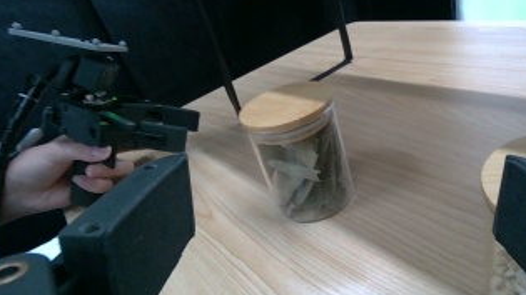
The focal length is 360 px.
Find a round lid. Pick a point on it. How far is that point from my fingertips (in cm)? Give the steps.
Where the fingertips would meet: pixel (339, 179), depth: about 11.2 cm
Round lid: pixel (286, 107), depth: about 24.2 cm
Ahead = object depth - fingertip depth = 24.2 - 11.2 = 13.0 cm
Right of the fingertips: about -2.5 cm
Down from the fingertips: about -3.8 cm
Total distance = sqrt(ahead^2 + right^2 + down^2) = sqrt(13.0^2 + (-2.5)^2 + (-3.8)^2) = 13.8 cm
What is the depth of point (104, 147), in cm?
29.7
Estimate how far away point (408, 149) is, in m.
0.32
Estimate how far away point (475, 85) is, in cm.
38.0
